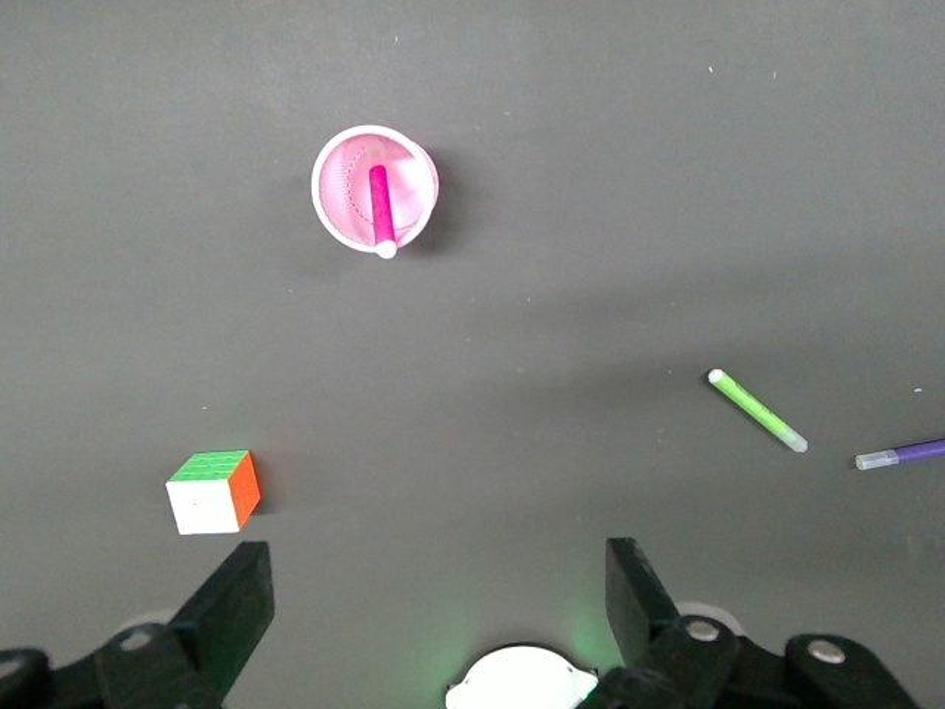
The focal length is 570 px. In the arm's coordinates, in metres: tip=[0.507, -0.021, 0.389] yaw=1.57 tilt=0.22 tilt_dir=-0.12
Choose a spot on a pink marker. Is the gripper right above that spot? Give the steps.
Pink marker: pixel (386, 242)
Spot straight below the gripper: (475, 300)
Error right in the image ≈ -0.060 m
Error up in the image ≈ 0.067 m
Image right, in the arm's axes = (cos(yaw), sin(yaw)) = (cos(1.57), sin(1.57)) = (0.001, 1.000)
Image up, in the arm's axes = (-sin(yaw), cos(yaw)) = (-1.000, 0.001)
Move = error right × image right + error up × image up = -0.060 × (0.001, 1.000) + 0.067 × (-1.000, 0.001) = (-0.067, -0.060) m
Goal = tip + move = (0.507, -0.021) + (-0.067, -0.060) = (0.440, -0.081) m
Distance to move = √((-0.067)² + (-0.060)²) = 0.090 m
Lined up (within 0.02 m)? 0.090 ≥ 0.02, so no
